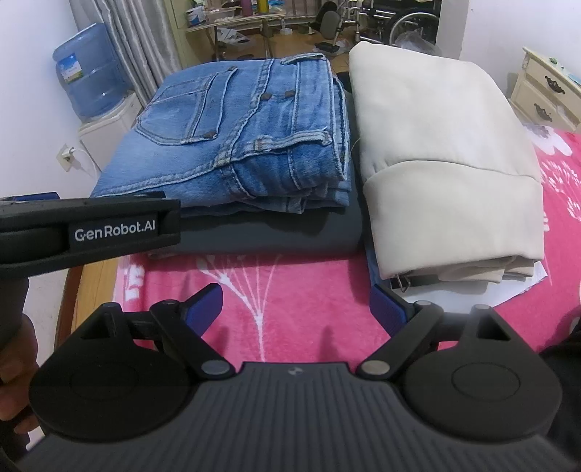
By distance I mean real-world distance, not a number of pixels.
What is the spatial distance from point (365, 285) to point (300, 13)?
8.634 ft

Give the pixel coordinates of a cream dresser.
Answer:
[548, 93]

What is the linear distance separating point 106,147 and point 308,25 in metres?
2.04

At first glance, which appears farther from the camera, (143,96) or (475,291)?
(143,96)

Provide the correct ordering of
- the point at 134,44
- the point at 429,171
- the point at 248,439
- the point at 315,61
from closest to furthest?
the point at 248,439
the point at 429,171
the point at 315,61
the point at 134,44

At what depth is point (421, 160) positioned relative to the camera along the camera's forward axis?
0.20 metres

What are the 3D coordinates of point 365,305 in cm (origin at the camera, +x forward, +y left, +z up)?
(24.3, -6.6, -7.4)

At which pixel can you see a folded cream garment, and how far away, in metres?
[442,152], 0.201 metres

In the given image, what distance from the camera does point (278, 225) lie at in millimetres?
250

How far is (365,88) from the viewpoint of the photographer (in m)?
0.25

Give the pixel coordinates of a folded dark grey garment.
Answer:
[271,233]

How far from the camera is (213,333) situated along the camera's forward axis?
0.775 ft

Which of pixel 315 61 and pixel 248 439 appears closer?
pixel 248 439

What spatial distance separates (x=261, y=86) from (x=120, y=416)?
26.4 cm

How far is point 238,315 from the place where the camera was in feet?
0.81

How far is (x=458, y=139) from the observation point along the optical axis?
0.679 ft

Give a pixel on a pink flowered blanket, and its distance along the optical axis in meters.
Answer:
[291,289], 0.256 meters

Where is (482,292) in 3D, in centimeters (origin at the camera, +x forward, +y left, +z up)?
(22.5, -19.3, -6.7)

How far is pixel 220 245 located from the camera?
0.849 feet

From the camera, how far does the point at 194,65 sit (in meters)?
1.30

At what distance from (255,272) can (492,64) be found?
166.5 cm
